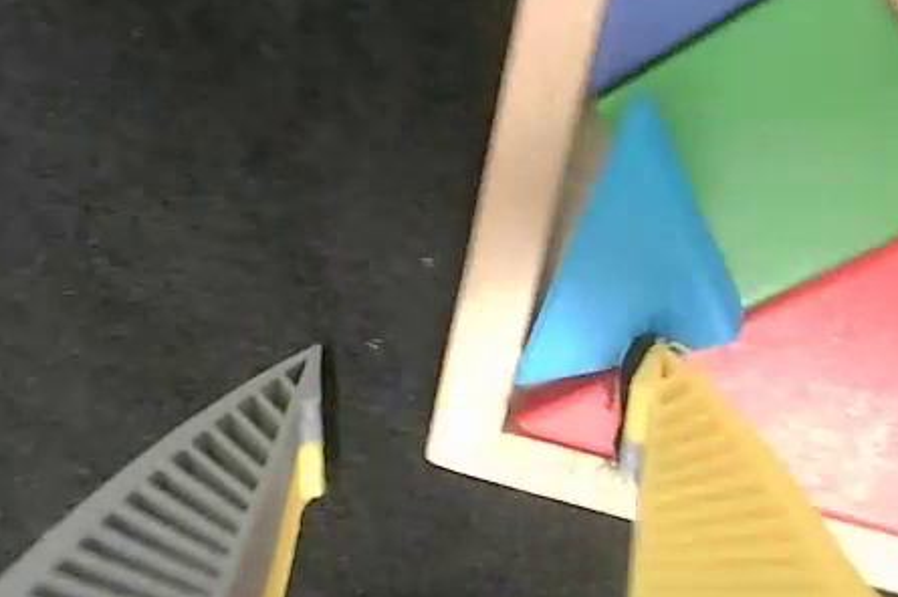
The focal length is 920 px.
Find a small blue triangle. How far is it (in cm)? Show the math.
Position in the image: (634, 259)
Endpoints: (569, 234), (742, 303)
Apparent span = sqrt((742 - 569)**2 + (303 - 234)**2) = 186 px
Actual span ~ 2.5 cm
Distance from the camera = focal length * actual span / apparent span = 920 * 2.5 / 186 = 12.4 cm
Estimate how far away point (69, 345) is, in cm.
16.2
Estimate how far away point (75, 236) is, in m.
0.154
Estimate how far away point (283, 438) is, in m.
0.107
